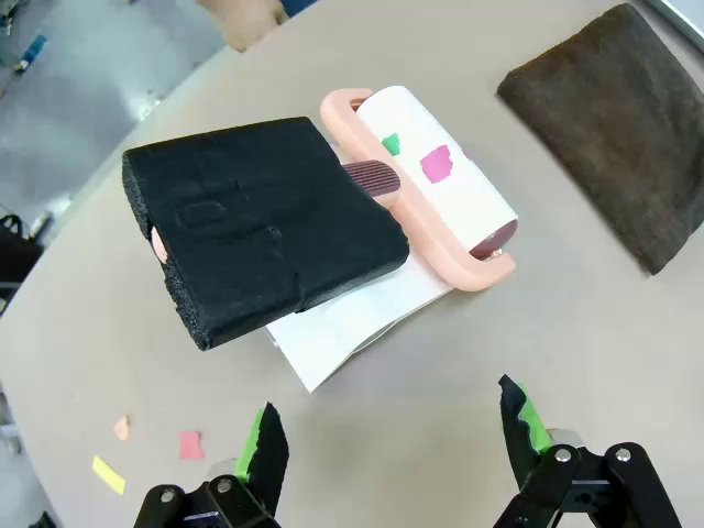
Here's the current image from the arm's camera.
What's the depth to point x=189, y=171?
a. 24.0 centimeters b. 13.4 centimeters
b
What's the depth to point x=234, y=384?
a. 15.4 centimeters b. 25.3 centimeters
b
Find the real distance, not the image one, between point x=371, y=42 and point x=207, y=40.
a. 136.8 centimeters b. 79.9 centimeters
a
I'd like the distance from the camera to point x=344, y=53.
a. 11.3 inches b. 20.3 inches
a
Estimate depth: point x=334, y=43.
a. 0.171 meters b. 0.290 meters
b
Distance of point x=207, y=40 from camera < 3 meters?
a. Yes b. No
a
